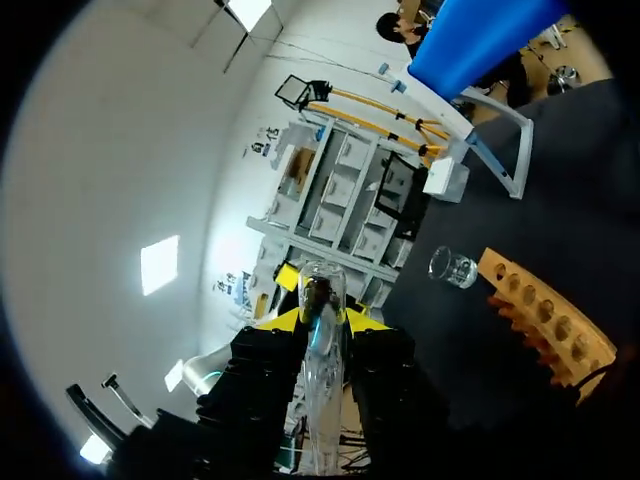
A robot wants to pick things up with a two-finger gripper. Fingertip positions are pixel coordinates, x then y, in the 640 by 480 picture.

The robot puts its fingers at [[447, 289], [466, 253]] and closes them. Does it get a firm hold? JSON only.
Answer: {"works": true}

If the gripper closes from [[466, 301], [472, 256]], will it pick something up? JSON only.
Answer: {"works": false, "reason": "misses"}

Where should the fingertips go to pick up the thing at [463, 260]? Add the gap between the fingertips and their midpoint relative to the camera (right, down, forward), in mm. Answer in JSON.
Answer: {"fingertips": [[442, 288], [458, 246]], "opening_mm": 84, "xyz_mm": [240, 63, 344]}

